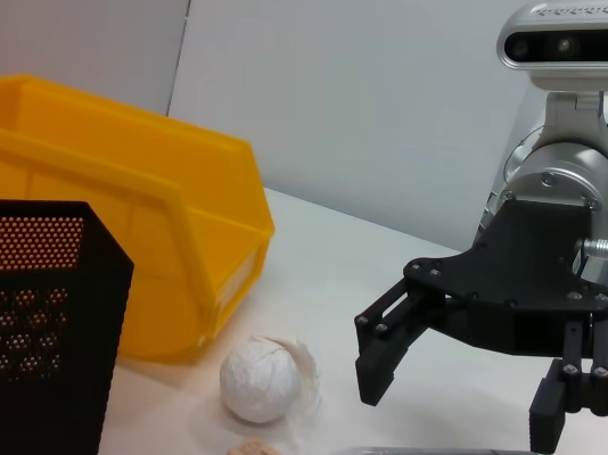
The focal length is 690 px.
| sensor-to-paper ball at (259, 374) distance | 37.8 cm. |
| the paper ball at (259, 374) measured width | 4.4 cm. |
